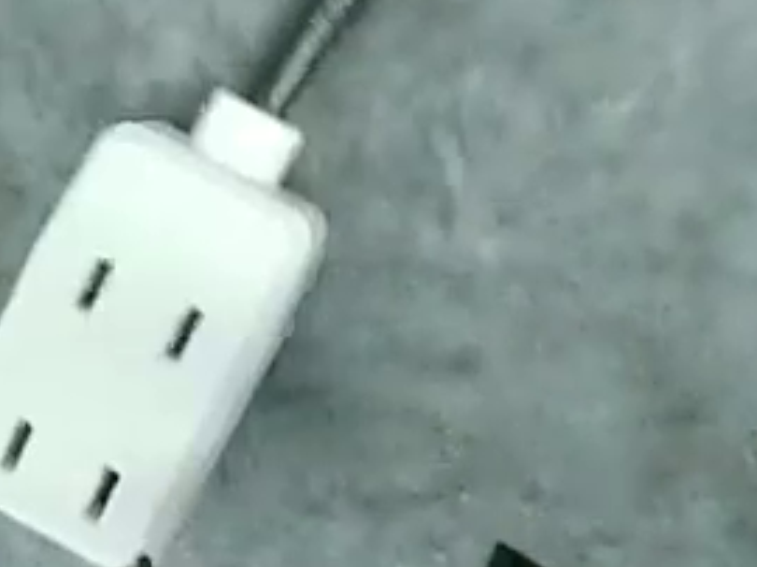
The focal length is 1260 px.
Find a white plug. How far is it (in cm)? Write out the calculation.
Location: (147, 312)
Edges: (29, 527), (259, 109)
Size in the image = sqrt((259 - 29)^2 + (527 - 109)^2) = 477 px
Real size ≈ 6.1 cm
Distance = focal length * real size / size in the image = 1260 * 6.1 / 477 = 16.1 cm
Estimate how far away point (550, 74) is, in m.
0.152
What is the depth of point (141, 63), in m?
0.163
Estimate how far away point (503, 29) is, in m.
0.151
